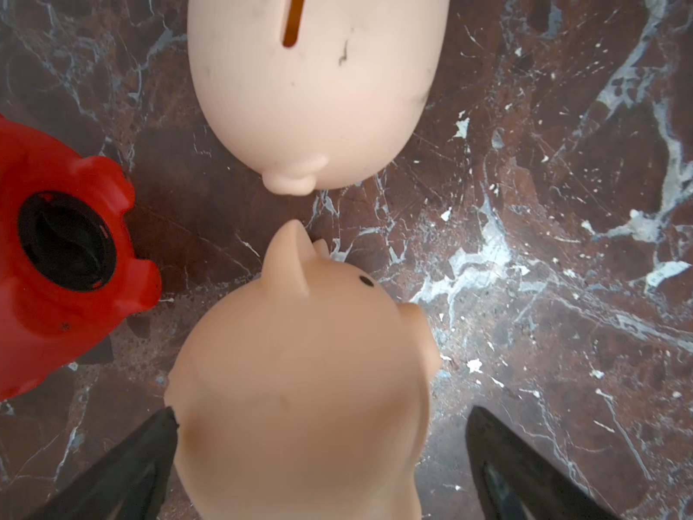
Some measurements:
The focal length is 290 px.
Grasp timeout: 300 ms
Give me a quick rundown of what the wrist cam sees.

Two pinkish-tan piggy banks are in view, one cut off at the top and one lying at the bottom between the dark gripper fingers. A red object with a round black plug is partly visible at the left edge. The right side is just bare veined surface.

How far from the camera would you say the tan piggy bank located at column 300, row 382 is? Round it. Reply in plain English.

10 centimetres or so.

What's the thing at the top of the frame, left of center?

A pale pink piggy bank

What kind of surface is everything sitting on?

A dark reddish-brown, marble-look surface with pale grey veins.

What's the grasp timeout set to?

The grasp timeout is set to 300 ms.

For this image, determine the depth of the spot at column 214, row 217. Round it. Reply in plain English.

That's 18 centimetres.

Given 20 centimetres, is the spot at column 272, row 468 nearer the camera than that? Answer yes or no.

yes

